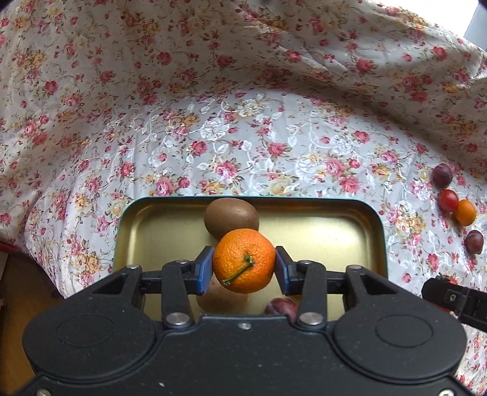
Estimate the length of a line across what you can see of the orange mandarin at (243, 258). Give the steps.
Physical span ≈ 4.1 cm
Opposite edges: (239, 293), (248, 228)
Span in pixels = √((248 − 239)² + (293 − 228)²) = 66 px
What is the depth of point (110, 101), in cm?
35.6
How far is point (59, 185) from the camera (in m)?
0.314
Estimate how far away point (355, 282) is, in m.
0.081
